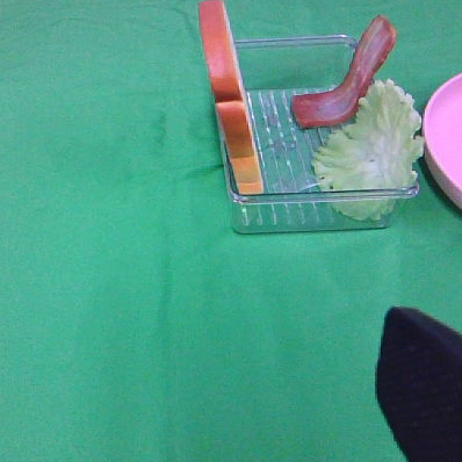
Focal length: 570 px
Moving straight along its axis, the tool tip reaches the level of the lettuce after 13.7in.
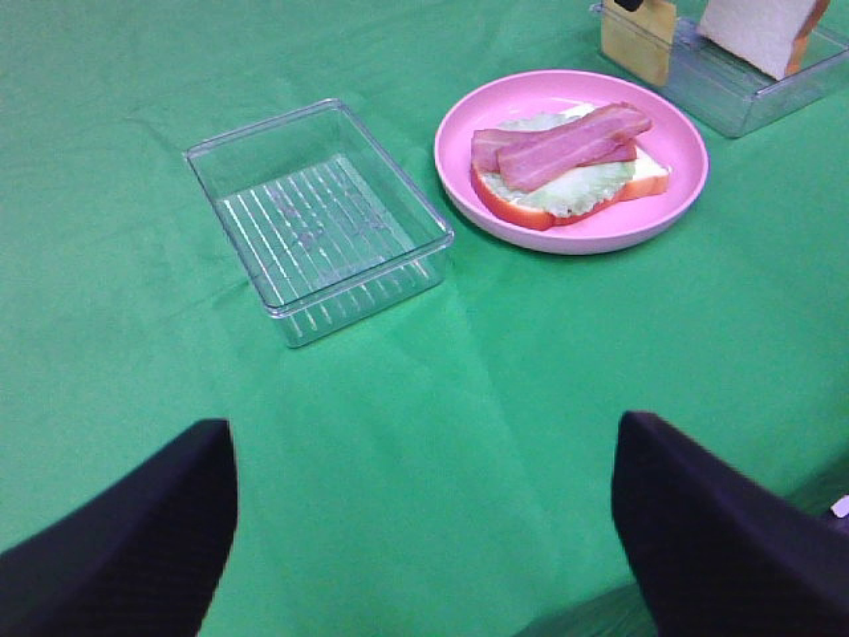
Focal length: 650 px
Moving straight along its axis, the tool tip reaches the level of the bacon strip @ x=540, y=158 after 16.0in.
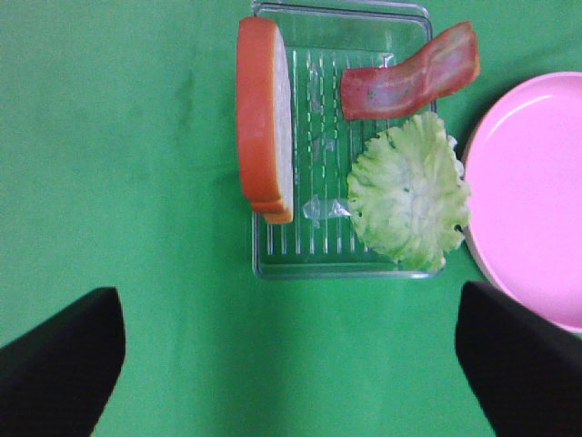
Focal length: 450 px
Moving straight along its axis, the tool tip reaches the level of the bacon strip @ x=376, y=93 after 10.8in.
